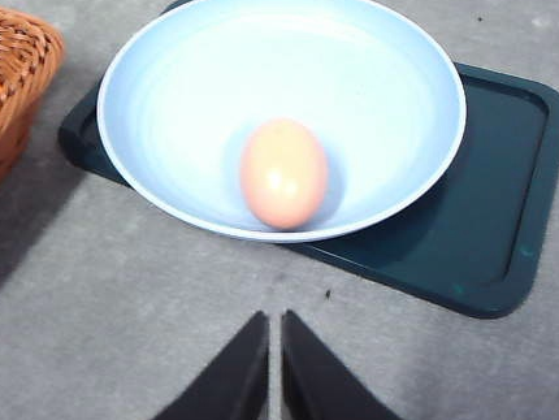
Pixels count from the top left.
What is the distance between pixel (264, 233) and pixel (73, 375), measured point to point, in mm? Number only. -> 104
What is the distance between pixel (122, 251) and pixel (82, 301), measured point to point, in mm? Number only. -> 31
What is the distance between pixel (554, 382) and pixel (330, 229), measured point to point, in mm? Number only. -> 116
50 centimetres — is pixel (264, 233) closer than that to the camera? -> Yes
